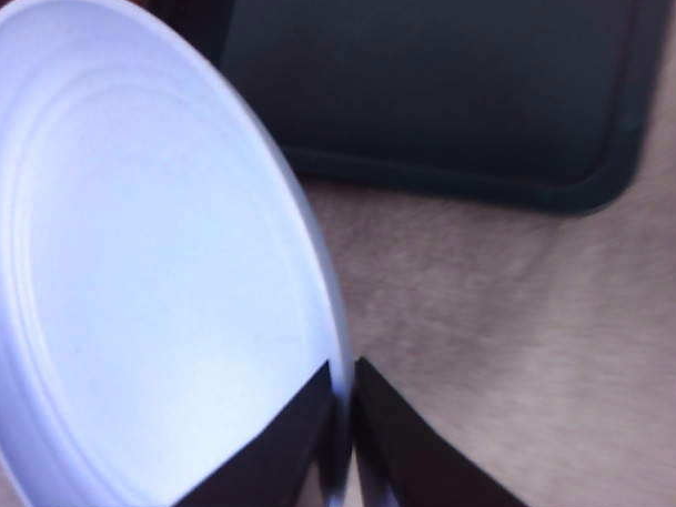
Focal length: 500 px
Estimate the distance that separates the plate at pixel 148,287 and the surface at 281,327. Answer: 5.8 centimeters
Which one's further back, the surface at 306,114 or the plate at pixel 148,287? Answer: the surface at 306,114
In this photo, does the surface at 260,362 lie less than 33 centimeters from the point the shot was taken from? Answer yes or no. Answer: yes
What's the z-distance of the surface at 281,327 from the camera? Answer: 13.6 centimeters
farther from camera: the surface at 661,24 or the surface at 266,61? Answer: the surface at 266,61
